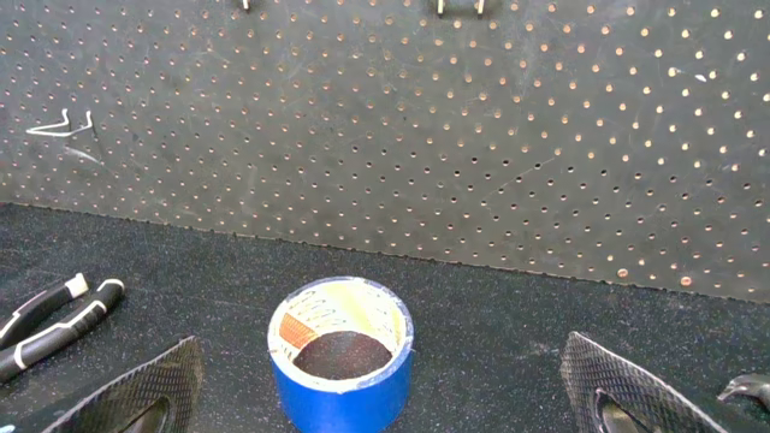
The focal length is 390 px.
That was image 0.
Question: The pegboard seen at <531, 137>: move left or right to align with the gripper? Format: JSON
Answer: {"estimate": "left"}

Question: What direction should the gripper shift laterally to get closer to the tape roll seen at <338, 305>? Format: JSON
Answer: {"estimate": "left"}

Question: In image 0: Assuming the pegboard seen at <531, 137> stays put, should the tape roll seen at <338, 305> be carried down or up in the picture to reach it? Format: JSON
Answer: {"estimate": "up"}

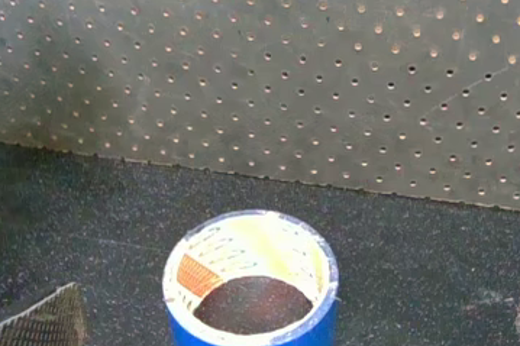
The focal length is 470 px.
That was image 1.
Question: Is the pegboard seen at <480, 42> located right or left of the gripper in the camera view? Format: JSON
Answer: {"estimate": "right"}

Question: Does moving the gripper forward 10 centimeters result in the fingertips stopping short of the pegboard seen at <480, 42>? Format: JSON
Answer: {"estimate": true}

